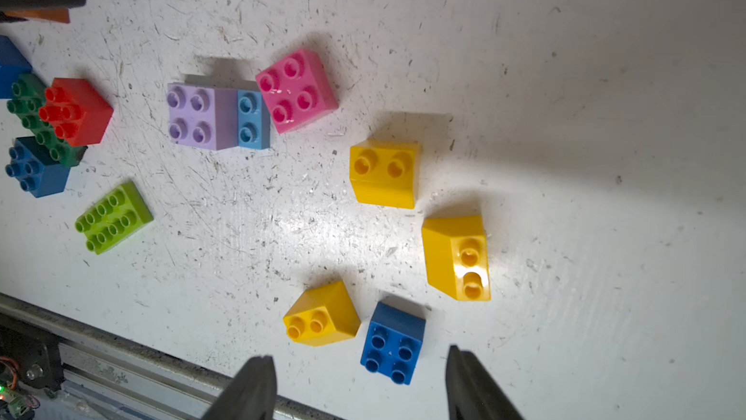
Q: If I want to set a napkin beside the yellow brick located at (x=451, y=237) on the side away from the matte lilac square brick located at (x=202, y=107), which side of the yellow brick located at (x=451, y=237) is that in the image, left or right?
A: Right
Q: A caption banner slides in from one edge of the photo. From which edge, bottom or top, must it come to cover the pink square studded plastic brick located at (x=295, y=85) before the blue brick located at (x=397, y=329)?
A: Top
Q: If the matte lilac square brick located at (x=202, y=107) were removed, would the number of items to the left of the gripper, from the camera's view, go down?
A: Yes
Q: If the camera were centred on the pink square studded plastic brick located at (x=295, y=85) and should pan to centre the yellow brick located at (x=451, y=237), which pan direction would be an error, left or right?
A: Left
